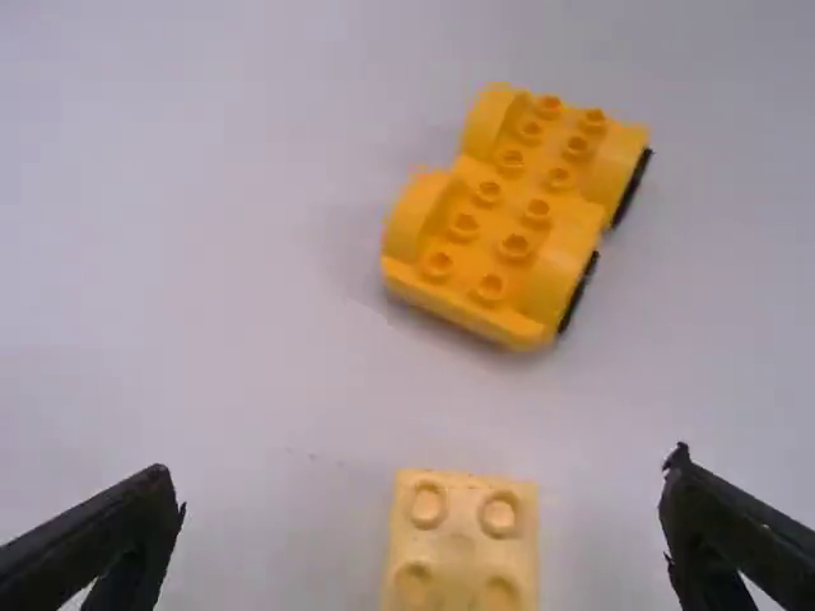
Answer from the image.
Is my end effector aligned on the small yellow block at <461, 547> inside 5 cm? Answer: yep
